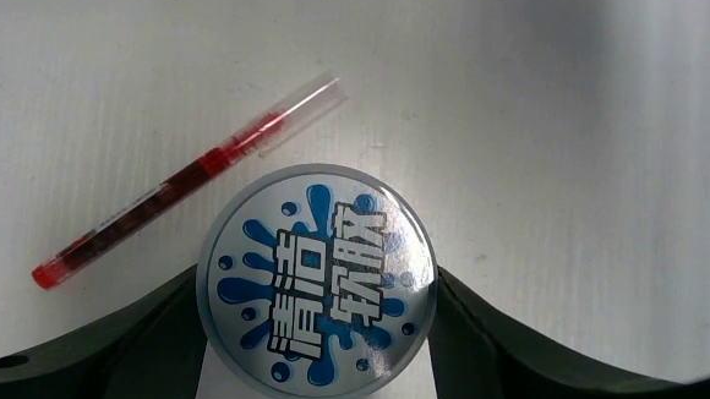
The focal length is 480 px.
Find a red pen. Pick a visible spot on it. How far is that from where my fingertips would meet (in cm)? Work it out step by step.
Where the fingertips would meet: pixel (320, 278), depth ~ 14.9 cm
Red pen: pixel (320, 96), depth ~ 20.4 cm
Forward = object depth - fingertip depth = 20.4 - 14.9 = 5.5 cm
Right of the fingertips ~ -0.2 cm
Down from the fingertips ~ -7.2 cm
Straight-line distance = sqrt(forward**2 + right**2 + down**2) = sqrt(5.5**2 + (-0.2)**2 + (-7.2)**2) = 9.1 cm
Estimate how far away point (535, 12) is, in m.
0.221
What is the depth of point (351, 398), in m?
0.124
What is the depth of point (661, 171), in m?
0.226
